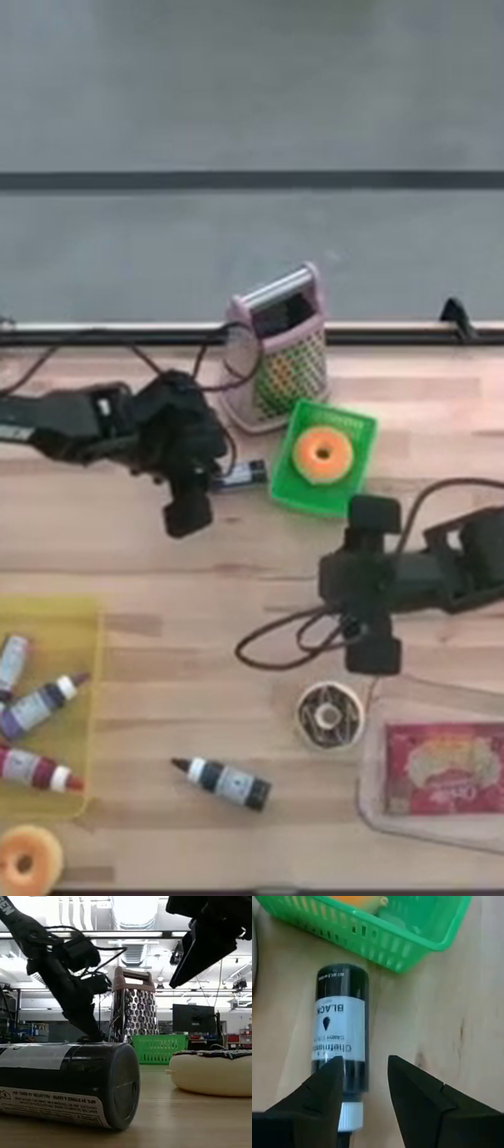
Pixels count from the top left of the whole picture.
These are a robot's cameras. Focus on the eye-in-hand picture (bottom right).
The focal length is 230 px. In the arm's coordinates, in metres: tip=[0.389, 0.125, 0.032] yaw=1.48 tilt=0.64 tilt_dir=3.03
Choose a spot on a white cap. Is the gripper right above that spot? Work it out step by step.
White cap: pixel (348, 1119)
Spot straight below the gripper: (364, 1067)
Offset right in the picture ~ -0.009 m
Offset up in the picture ~ -0.028 m
Picture right, in the arm's axes = (cos(yaw), sin(yaw)) = (cos(1.48), sin(1.48)) = (0.091, 0.996)
Picture up, in the arm's axes = (-sin(yaw), cos(yaw)) = (-0.996, 0.091)
Move = offset right * picture right + offset up * picture up = -0.009 * (0.091, 0.996) + (-0.028) * (-0.996, 0.091) = (0.027, -0.012) m
Goal = tip + move = (0.389, 0.125) + (0.027, -0.012) = (0.416, 0.113) m
Distance to move = sqrt(0.027**2 + (-0.012)**2) = 0.030 m
Lined up (within 0.02 m)? 0.030 >= 0.02, so no
